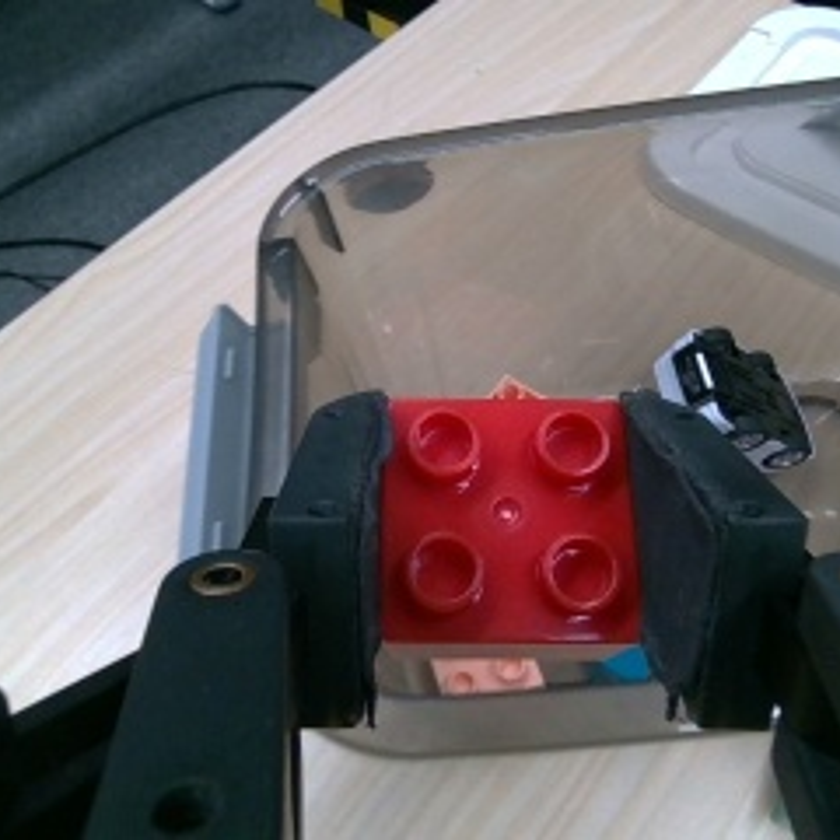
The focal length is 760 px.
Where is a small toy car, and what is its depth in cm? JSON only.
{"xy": [722, 379], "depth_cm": 25.0}
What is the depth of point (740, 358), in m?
0.27
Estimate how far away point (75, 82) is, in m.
1.57
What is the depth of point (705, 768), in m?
0.24
